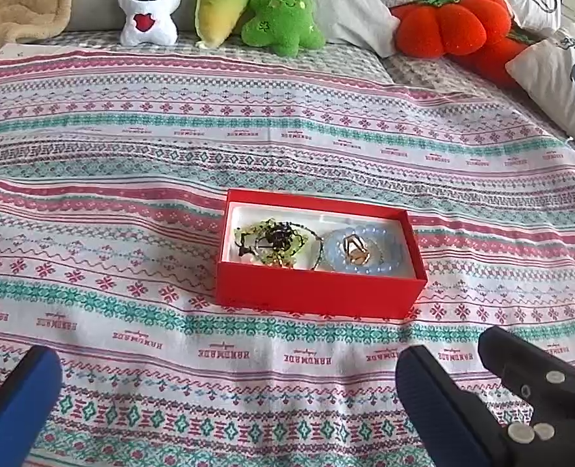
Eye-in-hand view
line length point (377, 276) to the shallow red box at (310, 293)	5.6 cm.
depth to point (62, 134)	44.6 cm.
